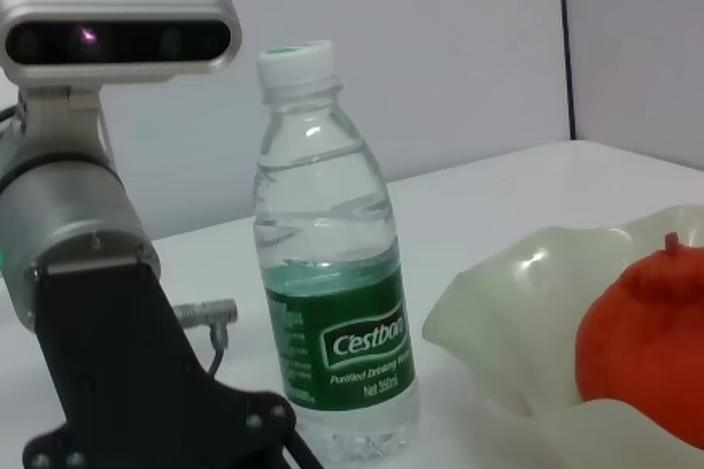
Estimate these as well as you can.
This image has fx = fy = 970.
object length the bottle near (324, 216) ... 175 mm
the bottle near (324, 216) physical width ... 59 mm
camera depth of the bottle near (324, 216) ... 390 mm
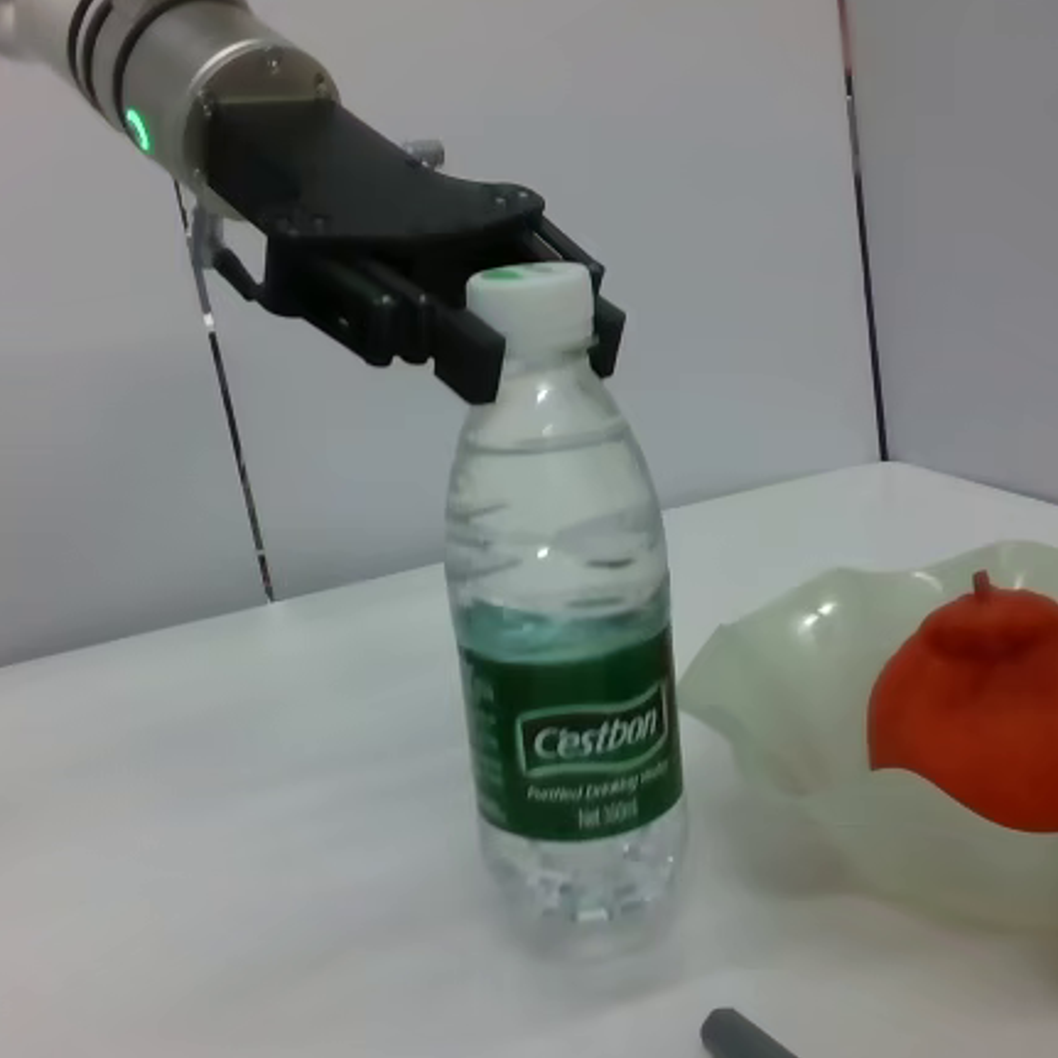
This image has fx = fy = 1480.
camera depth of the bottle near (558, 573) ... 388 mm
